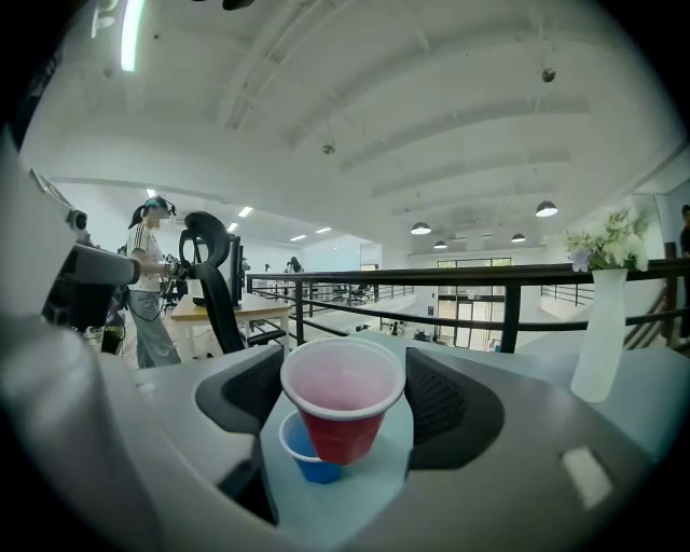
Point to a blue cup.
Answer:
(304,452)

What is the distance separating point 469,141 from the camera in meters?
2.38

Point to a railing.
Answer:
[464,286]

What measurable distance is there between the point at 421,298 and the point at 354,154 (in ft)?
20.90

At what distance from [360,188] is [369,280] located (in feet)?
15.16

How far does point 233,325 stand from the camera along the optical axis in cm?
31.7

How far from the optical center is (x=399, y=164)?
11.478ft

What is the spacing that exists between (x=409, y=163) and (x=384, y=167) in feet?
2.05

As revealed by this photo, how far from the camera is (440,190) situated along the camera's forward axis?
13.762 ft

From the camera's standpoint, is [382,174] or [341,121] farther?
[382,174]

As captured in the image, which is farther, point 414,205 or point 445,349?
point 414,205

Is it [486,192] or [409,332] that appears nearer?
[486,192]

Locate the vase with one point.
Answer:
[598, 335]

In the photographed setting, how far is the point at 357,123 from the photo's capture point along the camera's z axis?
235.5cm

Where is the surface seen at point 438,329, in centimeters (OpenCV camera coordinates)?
(416.9, 254.2, 670.3)

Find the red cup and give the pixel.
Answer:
(342,402)

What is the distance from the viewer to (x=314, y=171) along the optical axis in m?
3.77

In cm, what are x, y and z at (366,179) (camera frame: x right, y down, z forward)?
(53.8, -265.2, 421.6)

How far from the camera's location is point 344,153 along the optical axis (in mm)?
3185

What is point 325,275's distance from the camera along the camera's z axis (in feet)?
3.72

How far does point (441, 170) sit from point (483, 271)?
14.581 ft
